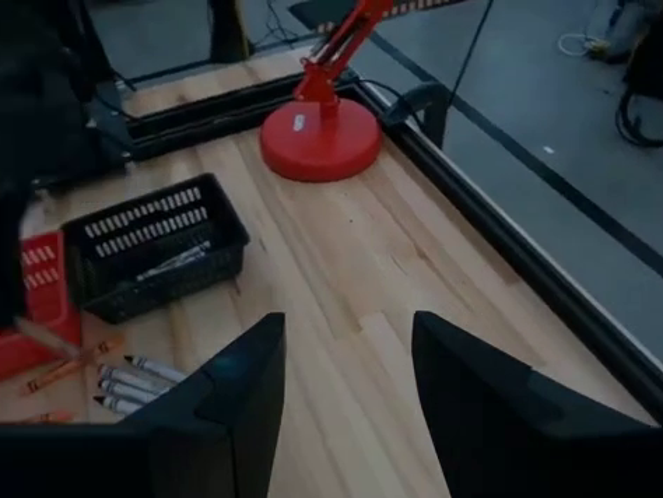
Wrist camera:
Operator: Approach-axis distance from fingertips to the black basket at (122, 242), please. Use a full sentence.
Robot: Measured along the approach axis, the fingertips are short of the black basket at (122, 242) by 345 mm.
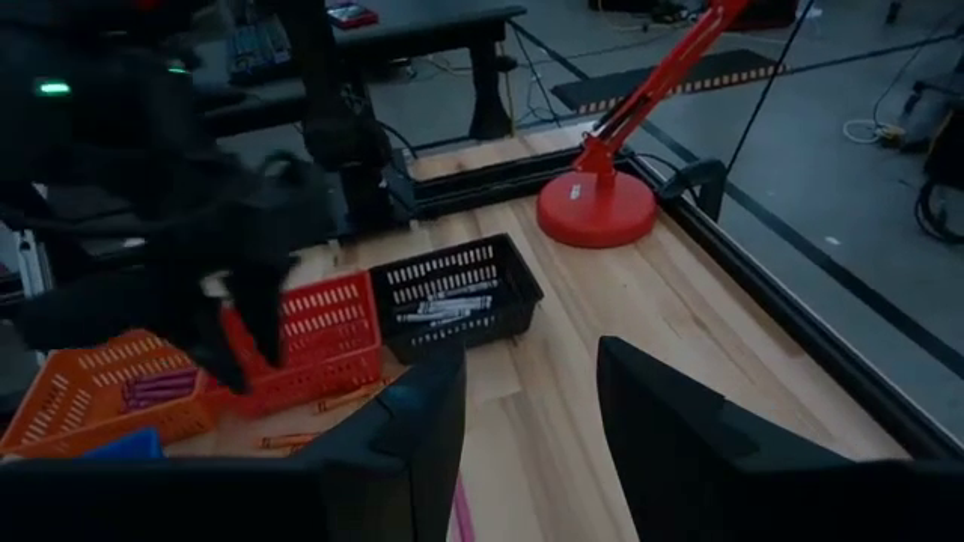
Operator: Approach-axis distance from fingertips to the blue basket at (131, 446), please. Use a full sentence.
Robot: Measured along the approach axis, the fingertips are short of the blue basket at (131, 446) by 204 mm.
